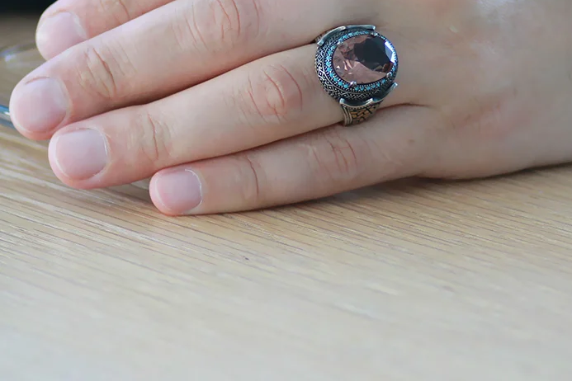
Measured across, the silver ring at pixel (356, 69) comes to 2cm.
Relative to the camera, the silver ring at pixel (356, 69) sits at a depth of 39cm.
